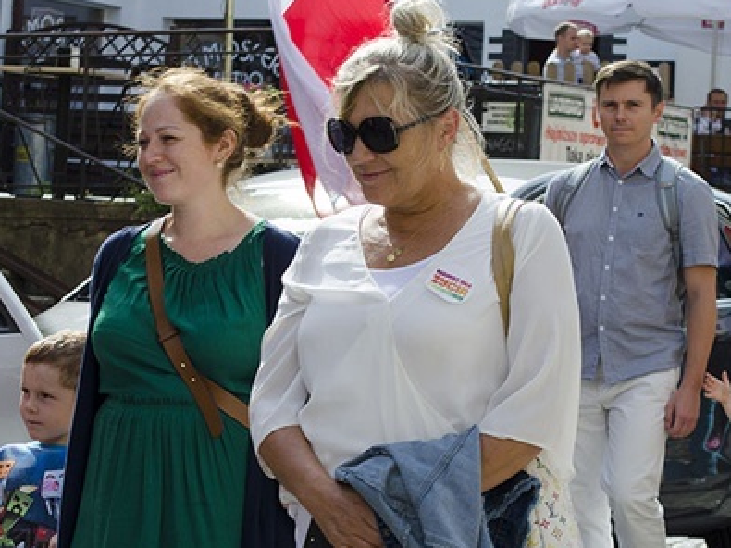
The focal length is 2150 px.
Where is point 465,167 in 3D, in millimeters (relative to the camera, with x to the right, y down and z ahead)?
(200, -213, 4294)

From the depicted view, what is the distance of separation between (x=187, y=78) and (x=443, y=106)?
106cm

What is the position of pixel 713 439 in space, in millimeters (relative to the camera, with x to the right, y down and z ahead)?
(1550, 739, 9503)

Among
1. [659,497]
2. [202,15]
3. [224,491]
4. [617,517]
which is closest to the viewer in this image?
[224,491]

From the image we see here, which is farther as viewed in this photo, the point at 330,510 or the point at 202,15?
the point at 202,15

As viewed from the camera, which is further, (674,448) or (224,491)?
(674,448)

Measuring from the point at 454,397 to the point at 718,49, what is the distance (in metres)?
18.2

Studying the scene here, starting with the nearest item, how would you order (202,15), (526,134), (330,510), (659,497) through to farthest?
1. (330,510)
2. (659,497)
3. (526,134)
4. (202,15)

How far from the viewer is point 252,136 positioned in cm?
516

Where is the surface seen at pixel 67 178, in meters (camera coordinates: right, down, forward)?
(-2.24, -0.72, 16.29)

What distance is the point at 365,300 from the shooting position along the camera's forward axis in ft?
13.4

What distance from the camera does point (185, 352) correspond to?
15.7 feet

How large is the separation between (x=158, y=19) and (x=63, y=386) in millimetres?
27119

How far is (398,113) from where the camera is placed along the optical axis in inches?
162

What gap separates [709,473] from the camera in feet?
31.2

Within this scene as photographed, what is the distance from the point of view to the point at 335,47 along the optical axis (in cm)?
838

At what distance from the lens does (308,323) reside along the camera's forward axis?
13.6 ft

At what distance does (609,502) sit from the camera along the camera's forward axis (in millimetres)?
7964

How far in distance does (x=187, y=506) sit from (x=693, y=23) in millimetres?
17461

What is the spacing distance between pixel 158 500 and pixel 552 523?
1043 mm

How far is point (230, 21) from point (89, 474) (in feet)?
34.6

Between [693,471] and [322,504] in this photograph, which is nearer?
[322,504]

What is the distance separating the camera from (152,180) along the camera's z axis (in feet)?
16.3
